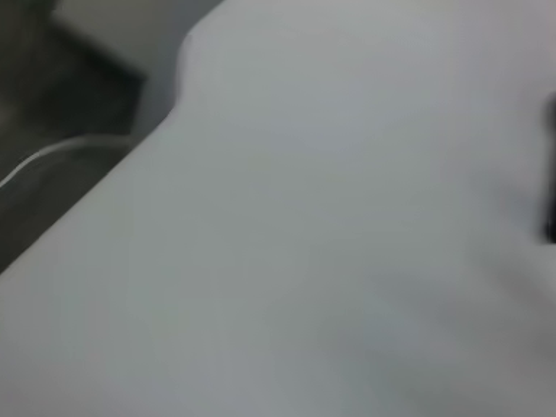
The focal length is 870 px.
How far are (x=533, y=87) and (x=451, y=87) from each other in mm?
50

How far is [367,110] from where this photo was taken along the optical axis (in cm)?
41.1

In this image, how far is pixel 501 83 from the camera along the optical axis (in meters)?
0.453

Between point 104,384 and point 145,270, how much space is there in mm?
49

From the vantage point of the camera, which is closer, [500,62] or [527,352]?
[527,352]

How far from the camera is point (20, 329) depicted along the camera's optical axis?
29.1 cm

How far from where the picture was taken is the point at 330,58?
16.85 inches

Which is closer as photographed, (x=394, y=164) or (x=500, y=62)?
(x=394, y=164)

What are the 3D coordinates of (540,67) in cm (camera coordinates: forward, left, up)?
(47.1, -13.9, 7.5)

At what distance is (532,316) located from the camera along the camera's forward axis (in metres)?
0.359

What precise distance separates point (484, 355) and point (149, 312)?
5.14 inches

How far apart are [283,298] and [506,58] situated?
0.215m

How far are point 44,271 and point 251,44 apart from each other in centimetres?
16.5

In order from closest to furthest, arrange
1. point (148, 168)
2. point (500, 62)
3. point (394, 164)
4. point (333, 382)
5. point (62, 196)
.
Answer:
point (333, 382), point (148, 168), point (394, 164), point (500, 62), point (62, 196)

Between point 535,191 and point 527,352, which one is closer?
point 527,352

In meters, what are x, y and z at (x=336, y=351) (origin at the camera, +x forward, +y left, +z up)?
(0.320, -0.022, -0.053)

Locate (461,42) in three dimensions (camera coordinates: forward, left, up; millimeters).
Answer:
(465, -96, 87)

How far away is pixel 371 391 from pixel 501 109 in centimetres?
18.8

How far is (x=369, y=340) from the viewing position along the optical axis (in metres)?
0.328

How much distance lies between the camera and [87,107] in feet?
4.276

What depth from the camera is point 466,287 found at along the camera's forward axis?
0.359 m

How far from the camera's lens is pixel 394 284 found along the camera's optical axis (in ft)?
1.146

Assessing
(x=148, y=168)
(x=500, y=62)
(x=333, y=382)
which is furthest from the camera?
(x=500, y=62)
